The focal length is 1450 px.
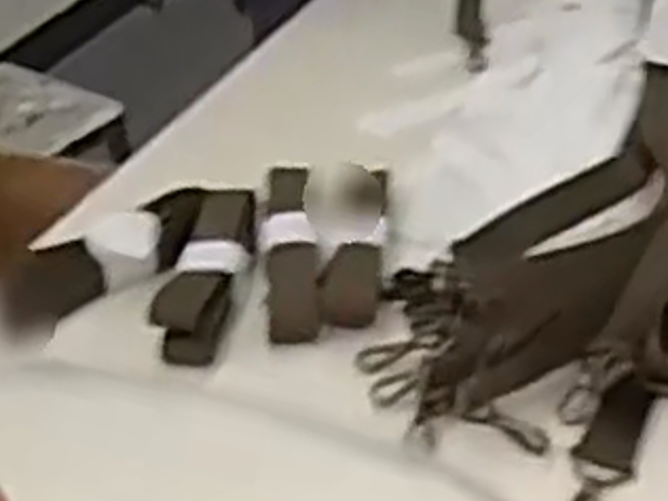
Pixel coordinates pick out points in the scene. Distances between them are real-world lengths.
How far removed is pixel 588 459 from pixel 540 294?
136 millimetres

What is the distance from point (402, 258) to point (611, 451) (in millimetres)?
246

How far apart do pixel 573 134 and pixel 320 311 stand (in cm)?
32.2

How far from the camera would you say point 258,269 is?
1.078 metres

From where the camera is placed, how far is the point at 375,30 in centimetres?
142.8

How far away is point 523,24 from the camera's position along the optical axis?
143.0 centimetres

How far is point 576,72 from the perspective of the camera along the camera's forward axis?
1.303 meters

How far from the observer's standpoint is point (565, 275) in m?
1.001

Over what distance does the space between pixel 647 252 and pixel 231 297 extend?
0.989ft

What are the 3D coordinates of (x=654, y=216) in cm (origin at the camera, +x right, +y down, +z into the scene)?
(23.3, -2.5, 104.5)

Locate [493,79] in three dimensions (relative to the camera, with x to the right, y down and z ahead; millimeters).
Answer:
(147, -158, 1325)

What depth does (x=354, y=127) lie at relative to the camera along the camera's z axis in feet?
4.216

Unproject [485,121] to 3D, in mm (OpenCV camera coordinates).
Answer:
(133, -114, 1268)

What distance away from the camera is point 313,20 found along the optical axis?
1.481 meters

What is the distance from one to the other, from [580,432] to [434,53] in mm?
559

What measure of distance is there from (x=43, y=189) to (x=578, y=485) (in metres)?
0.910

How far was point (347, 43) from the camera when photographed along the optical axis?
55.90 inches

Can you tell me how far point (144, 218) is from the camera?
110.6 cm
